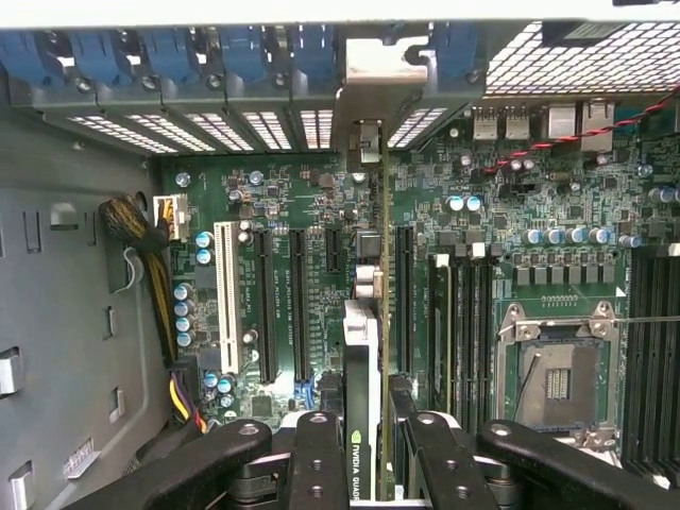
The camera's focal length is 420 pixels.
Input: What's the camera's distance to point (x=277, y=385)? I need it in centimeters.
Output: 25.4 cm
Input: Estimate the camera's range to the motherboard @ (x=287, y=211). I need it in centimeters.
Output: 24.5 cm
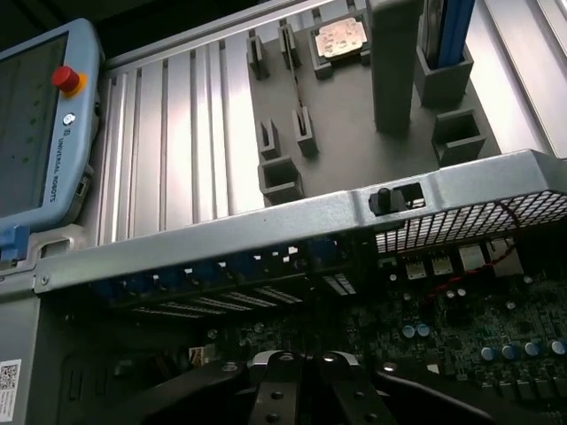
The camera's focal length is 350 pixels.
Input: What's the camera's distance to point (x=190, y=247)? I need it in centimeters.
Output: 15.2 cm
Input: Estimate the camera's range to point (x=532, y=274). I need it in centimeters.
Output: 24.2 cm
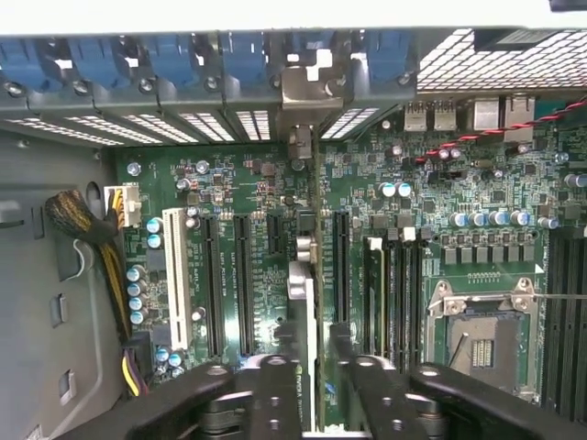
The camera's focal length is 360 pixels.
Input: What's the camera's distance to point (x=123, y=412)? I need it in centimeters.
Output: 8.2 cm
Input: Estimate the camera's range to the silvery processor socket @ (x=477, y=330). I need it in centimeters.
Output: 24.1 cm
